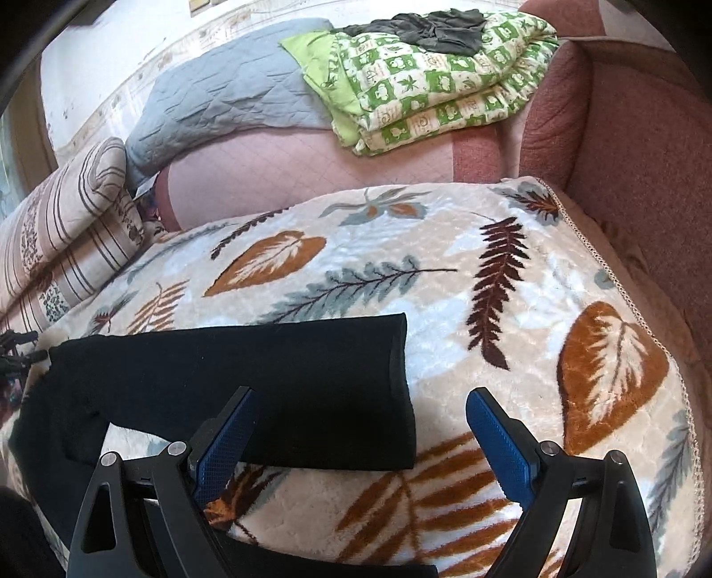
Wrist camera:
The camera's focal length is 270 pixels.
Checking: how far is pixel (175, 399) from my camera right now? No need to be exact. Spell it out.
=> Eighteen centimetres
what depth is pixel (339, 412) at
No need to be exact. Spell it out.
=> Sixteen centimetres
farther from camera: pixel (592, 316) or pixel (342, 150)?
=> Pixel (342, 150)
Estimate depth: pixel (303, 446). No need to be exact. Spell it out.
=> Fifteen centimetres
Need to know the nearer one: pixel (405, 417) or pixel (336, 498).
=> Pixel (336, 498)
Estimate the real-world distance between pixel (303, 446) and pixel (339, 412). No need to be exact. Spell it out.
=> Three centimetres
